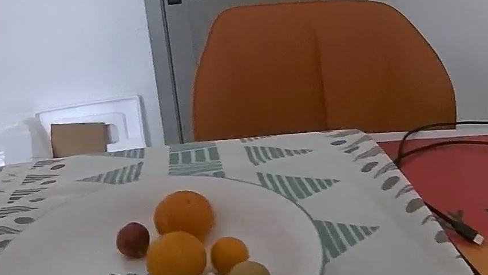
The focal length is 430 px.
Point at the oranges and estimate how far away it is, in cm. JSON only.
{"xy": [183, 212], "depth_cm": 29.8}
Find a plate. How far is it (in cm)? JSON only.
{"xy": [74, 246], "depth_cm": 30.5}
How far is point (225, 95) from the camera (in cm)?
69.9
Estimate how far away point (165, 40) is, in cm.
162.5
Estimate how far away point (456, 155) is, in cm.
41.9
